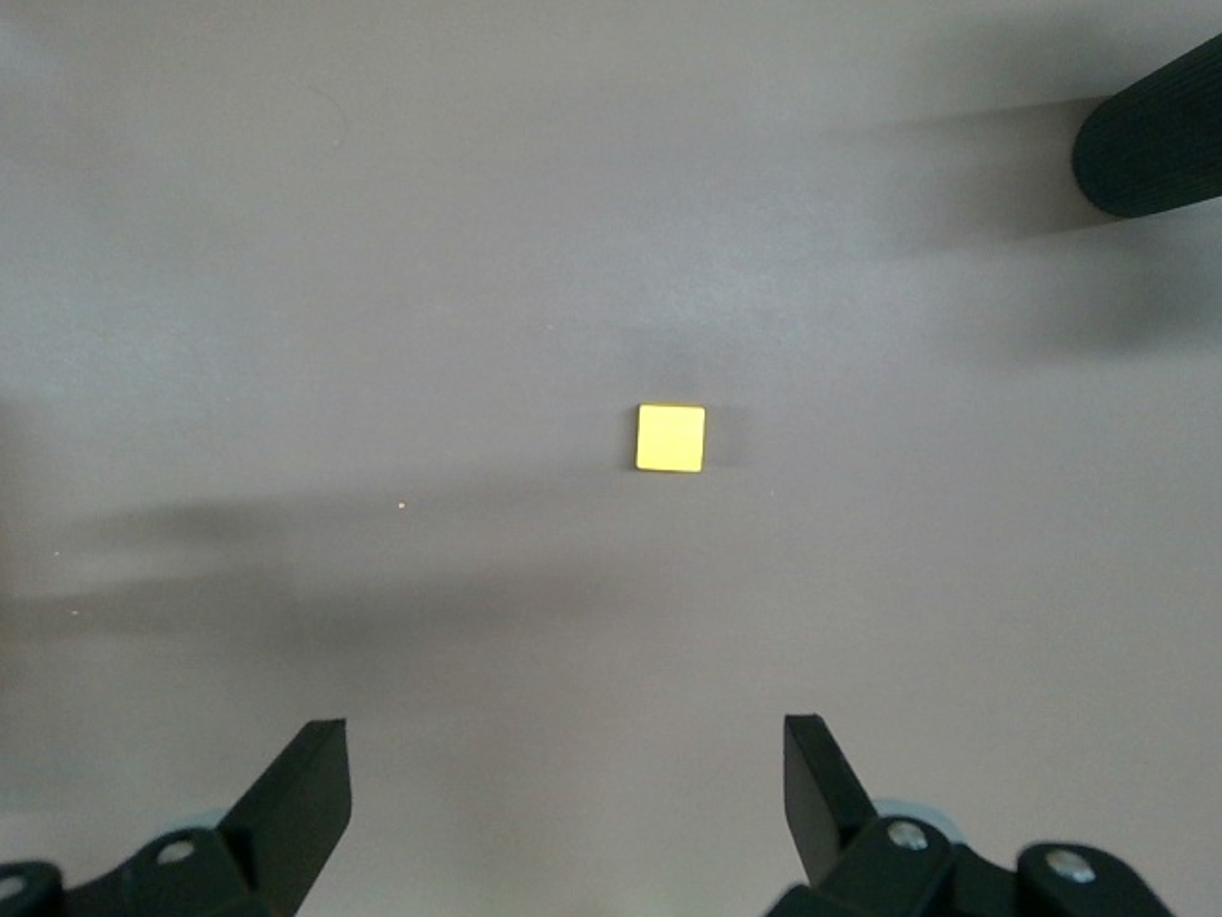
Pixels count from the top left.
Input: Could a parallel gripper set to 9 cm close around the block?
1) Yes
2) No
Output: 1) Yes
